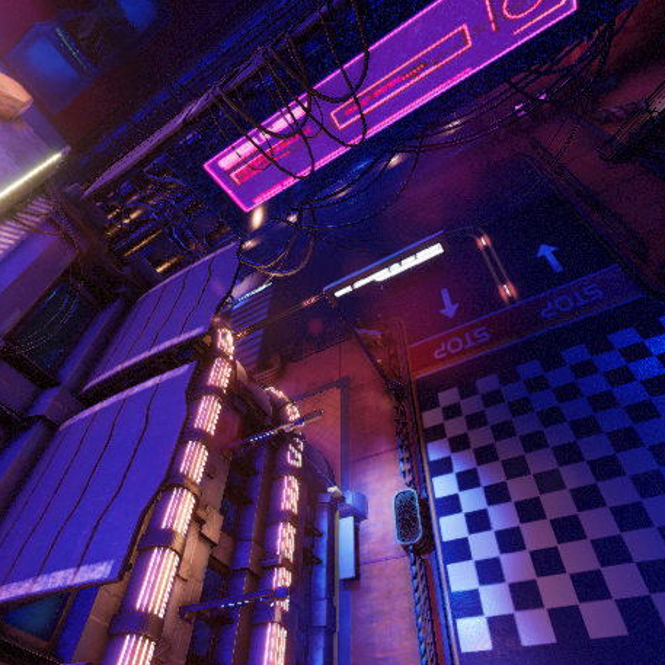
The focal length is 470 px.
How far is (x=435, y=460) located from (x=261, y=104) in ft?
50.2

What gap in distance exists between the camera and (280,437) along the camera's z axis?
18144 mm

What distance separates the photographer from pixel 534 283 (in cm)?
2518

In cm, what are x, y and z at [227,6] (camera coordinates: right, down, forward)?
(-992, -2992, 4391)

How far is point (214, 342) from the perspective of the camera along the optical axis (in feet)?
54.9

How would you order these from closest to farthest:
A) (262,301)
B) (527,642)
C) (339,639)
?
(527,642)
(339,639)
(262,301)

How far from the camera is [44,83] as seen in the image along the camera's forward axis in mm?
40181

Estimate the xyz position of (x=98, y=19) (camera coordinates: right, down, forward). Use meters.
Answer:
(-22.44, -29.58, 43.93)

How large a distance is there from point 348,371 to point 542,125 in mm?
24710

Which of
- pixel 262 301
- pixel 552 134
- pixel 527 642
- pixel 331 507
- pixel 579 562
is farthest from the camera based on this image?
pixel 262 301

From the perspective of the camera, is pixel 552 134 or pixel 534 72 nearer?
pixel 534 72

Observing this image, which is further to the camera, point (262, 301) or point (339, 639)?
point (262, 301)

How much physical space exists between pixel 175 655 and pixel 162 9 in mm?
51808

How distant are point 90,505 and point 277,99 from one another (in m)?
13.5

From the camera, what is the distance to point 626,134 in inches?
1197

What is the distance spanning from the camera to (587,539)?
15247 mm

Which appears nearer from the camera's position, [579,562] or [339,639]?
[579,562]

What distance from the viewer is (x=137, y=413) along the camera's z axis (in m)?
8.08

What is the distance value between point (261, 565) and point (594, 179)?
27.6 meters

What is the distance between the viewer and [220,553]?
13525 mm

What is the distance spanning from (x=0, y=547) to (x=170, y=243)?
14839 mm

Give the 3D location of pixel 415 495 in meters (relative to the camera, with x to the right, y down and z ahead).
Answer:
(3.13, 6.37, 18.11)

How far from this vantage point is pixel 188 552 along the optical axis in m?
11.9
